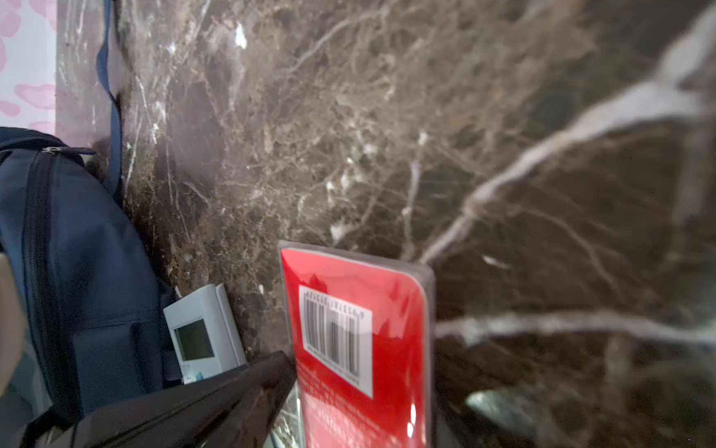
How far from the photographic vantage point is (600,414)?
73 mm

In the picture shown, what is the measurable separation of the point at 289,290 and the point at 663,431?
0.11m

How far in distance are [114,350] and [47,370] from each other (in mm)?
41

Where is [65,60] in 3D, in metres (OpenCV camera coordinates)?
(-0.382, -0.200, 0.334)

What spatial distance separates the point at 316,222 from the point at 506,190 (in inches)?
2.82

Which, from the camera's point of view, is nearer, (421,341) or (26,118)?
(421,341)

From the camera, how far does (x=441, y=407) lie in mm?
79

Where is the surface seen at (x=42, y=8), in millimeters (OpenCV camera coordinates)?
(-432, -275, 347)

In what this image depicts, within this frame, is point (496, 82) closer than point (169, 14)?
Yes

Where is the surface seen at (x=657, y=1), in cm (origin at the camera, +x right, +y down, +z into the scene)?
(5.8, -4.1, 5.7)

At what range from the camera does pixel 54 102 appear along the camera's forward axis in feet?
1.48

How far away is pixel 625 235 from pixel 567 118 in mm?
28

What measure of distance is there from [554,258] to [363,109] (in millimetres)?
70

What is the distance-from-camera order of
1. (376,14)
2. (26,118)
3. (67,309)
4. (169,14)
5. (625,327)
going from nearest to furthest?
(625,327) < (376,14) < (169,14) < (67,309) < (26,118)

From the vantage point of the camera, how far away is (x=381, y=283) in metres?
0.08

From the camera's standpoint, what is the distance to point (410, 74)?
3.36 inches

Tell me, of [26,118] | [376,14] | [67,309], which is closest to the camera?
[376,14]

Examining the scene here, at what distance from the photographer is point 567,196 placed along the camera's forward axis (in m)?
0.07

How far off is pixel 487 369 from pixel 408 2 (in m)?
0.11

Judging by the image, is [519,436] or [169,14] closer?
[519,436]

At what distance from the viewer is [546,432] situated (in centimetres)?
8.0

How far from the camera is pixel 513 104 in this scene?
2.85 inches

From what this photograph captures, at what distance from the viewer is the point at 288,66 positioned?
113mm
